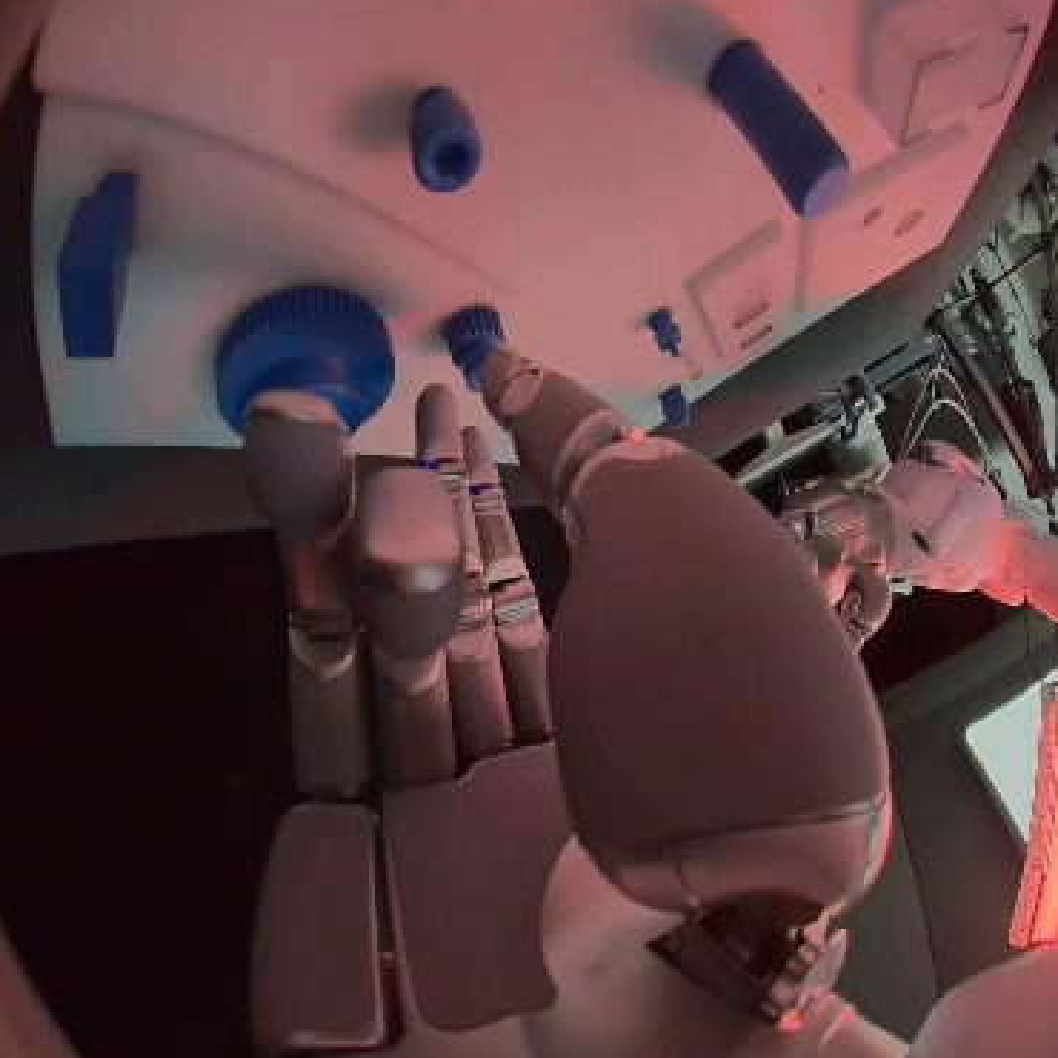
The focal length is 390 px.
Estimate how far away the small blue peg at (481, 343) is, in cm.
13.7
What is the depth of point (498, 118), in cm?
7.5
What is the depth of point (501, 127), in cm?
7.7
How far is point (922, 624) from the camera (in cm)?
214.4
